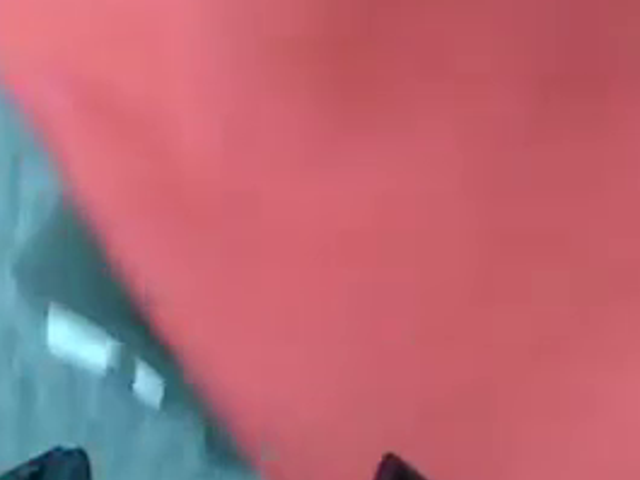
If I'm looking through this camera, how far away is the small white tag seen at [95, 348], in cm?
Estimated at 20.9 cm.
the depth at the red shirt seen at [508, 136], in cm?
It's about 19.3 cm away.
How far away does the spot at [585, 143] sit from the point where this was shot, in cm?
Looks like 19.4 cm.
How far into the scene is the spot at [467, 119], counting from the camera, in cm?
19.2 cm.
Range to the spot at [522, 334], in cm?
The spot at [522, 334] sits about 19.8 cm away.
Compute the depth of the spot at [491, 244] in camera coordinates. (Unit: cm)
Close to 19.6 cm.
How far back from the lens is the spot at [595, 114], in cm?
19.3 cm or so.
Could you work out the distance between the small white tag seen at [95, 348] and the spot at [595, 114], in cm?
Roughly 9.8 cm.
